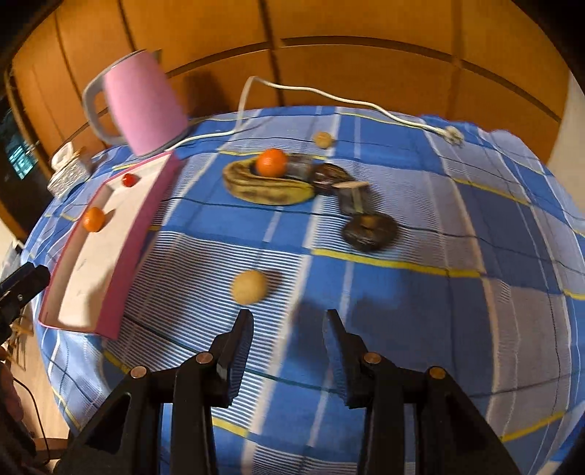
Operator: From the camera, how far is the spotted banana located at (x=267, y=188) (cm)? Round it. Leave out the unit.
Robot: 22
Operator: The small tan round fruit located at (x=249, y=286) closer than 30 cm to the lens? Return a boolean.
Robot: true
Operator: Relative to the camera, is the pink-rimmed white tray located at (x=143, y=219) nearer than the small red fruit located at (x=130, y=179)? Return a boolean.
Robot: true
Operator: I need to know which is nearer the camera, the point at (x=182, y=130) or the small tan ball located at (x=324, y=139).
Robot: small tan ball located at (x=324, y=139)
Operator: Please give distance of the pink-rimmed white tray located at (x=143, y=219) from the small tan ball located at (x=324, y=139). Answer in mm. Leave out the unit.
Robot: 257
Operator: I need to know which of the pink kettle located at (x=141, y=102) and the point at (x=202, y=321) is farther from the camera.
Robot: pink kettle located at (x=141, y=102)
